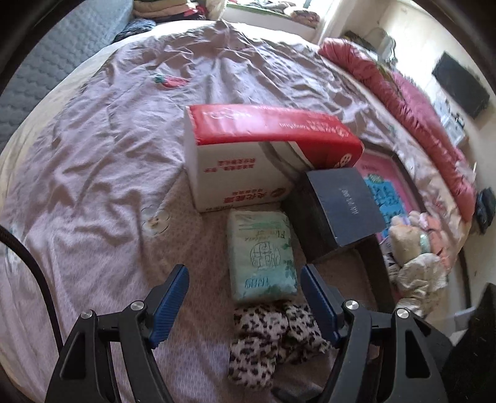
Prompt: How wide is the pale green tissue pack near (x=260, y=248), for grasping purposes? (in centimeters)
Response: 5.2

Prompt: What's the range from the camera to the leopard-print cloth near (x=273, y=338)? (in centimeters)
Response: 11.1

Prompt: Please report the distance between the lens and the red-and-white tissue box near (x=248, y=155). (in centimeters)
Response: 13.3

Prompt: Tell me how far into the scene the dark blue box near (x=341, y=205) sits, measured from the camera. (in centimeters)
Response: 15.1

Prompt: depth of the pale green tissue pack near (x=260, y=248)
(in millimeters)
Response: 147

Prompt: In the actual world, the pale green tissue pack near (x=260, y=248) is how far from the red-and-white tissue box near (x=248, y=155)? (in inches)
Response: 2.8

